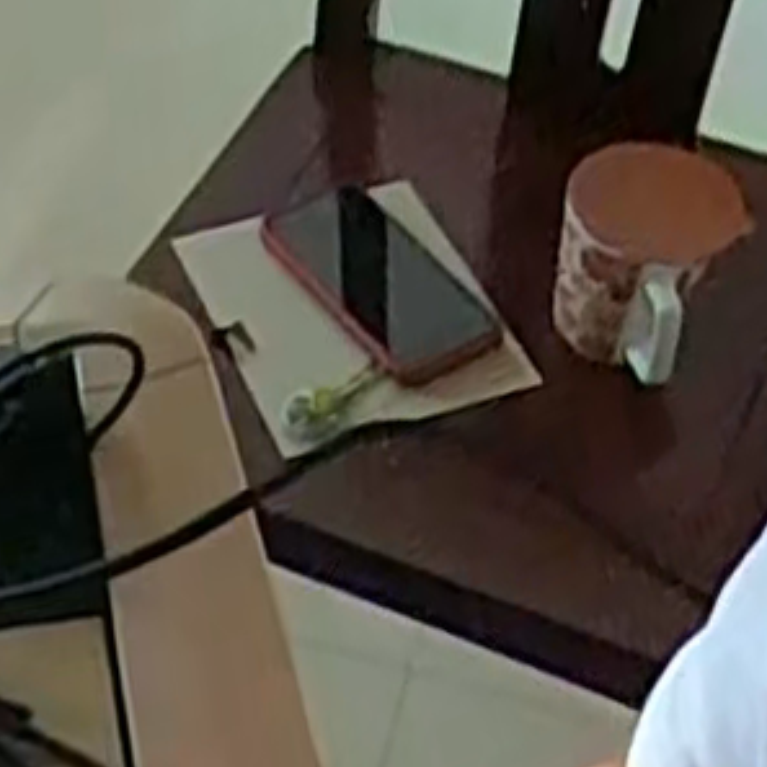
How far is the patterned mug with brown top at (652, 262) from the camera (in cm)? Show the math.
Edge pixels: (703, 151), (584, 359)
True span ≈ 14.0 cm
Span in pixels = sqrt((703 - 584)^2 + (359 - 151)^2) = 240 px
Focal length ≈ 1720 px
Depth = focal length * true span / span in pixels = 1720 * 14.0 / 240 = 100.3 cm
